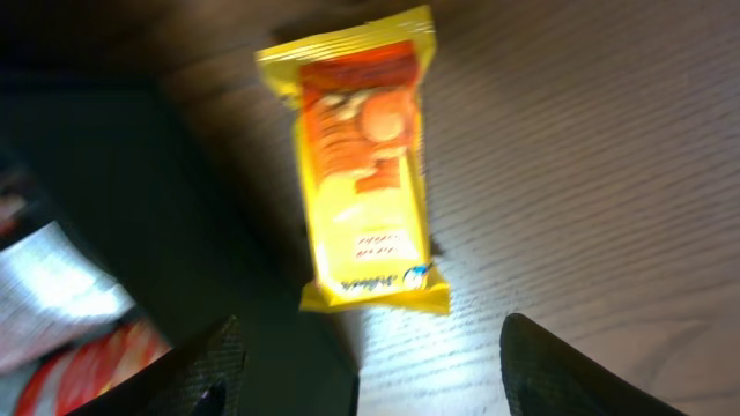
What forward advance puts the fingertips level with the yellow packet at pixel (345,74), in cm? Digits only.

7.3

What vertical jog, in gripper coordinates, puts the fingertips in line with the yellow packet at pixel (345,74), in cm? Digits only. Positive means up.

5.8

